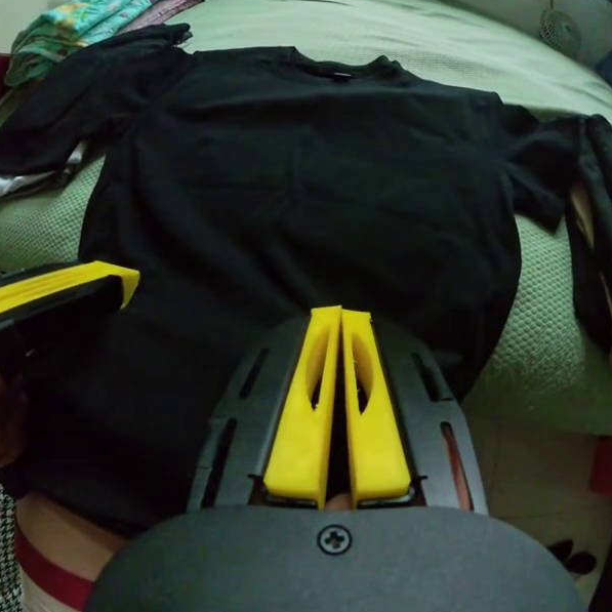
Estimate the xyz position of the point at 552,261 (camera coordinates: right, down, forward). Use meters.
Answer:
(0.263, -0.053, 0.235)

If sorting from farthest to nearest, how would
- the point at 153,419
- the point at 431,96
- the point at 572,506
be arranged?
the point at 572,506 → the point at 431,96 → the point at 153,419

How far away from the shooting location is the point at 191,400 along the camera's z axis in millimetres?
206

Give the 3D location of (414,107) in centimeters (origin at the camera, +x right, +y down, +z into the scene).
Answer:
(13.3, -26.5, 31.0)

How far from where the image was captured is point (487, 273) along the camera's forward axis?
0.743ft

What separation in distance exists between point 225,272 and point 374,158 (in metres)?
0.195

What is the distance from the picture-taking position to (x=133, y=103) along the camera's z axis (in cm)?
33.3

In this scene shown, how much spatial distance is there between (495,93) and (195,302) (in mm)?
507

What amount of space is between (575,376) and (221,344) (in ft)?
1.149

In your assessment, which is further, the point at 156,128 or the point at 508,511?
the point at 508,511

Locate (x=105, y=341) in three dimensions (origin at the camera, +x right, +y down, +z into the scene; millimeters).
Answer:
(-182, 29, 225)

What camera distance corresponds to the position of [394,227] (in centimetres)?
24.9

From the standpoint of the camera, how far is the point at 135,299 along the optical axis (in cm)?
24.3

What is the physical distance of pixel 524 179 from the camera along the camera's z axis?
267 mm

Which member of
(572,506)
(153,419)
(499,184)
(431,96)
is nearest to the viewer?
(153,419)

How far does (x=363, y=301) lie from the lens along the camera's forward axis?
230 mm

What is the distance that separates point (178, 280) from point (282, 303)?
9.9 cm

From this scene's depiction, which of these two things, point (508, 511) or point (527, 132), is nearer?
point (527, 132)

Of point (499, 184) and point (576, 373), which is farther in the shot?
point (499, 184)

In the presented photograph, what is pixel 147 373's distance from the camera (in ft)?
0.709

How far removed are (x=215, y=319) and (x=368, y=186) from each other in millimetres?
190

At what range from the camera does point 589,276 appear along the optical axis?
20.9 centimetres

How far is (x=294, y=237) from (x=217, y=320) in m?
0.097
